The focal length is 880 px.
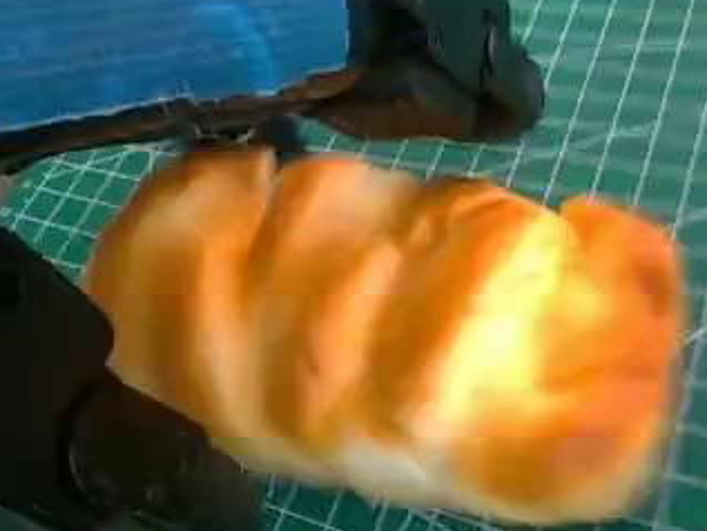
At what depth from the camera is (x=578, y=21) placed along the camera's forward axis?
22.1 cm

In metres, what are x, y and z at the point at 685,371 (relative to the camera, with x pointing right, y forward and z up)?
(0.062, 0.165, -0.020)

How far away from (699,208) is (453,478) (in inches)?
3.32

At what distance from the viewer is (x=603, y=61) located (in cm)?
21.1

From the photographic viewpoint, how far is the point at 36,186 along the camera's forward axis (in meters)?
0.24

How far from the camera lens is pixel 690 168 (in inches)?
7.41

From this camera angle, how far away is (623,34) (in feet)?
0.70

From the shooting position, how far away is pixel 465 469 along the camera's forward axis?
139mm

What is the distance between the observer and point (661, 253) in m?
0.15

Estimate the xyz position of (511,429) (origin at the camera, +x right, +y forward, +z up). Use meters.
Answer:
(0.025, 0.138, -0.026)

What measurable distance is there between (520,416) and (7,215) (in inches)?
6.43

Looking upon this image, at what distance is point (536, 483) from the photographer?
5.45 inches

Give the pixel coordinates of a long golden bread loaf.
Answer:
(400,338)
